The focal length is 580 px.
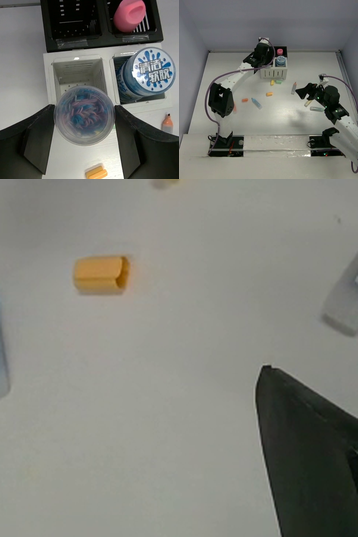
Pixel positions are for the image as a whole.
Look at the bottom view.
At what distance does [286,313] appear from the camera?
333 mm

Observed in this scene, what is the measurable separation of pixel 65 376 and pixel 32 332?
0.168ft

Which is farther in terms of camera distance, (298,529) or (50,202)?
(50,202)

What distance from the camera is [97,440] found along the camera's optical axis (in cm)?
37.5

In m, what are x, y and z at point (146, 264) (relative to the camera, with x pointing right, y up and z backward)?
(-0.023, 0.064, -0.392)

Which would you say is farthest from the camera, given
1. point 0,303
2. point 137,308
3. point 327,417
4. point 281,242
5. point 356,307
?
point 0,303

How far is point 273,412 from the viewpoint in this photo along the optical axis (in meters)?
0.137

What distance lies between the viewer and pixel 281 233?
1.140 ft

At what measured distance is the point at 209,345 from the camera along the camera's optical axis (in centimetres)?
35.2

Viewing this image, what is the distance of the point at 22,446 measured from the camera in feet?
1.326

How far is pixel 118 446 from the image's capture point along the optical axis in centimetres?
36.6

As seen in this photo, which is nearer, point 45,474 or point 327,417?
point 327,417

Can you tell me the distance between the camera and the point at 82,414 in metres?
0.386

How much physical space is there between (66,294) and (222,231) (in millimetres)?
127

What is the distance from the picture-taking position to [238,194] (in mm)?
370

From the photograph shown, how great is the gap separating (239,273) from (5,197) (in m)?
0.247

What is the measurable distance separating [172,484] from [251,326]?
10.2 cm

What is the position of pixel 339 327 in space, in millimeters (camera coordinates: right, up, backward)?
(85, 17, -316)

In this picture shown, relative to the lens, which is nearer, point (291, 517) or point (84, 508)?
point (291, 517)

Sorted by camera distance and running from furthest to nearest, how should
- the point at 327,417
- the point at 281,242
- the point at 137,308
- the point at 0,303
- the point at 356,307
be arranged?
the point at 0,303 > the point at 137,308 > the point at 281,242 > the point at 356,307 > the point at 327,417

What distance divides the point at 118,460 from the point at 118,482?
1.3 centimetres

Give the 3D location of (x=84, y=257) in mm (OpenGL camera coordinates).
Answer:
(-70, 74, -422)

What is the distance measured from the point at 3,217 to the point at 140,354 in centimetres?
20.2
